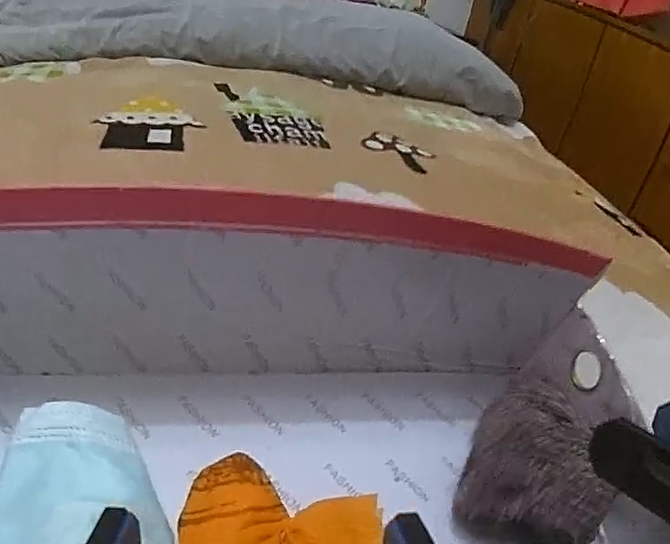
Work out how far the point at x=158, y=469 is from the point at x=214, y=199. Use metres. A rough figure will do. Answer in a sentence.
distance from the point at x=158, y=469 to the point at x=214, y=199 is roughly 0.10 metres

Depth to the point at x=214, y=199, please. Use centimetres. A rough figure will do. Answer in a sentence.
In camera coordinates, the point at x=214, y=199 has a depth of 17 centimetres.

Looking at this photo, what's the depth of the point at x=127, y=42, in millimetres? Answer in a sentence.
From the lens, the point at x=127, y=42 is about 710 millimetres away.

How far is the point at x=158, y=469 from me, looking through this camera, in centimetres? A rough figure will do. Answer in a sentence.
The point at x=158, y=469 lies at roughly 18 centimetres from the camera.

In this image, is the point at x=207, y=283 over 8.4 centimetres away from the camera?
yes

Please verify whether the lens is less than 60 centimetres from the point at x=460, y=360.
yes

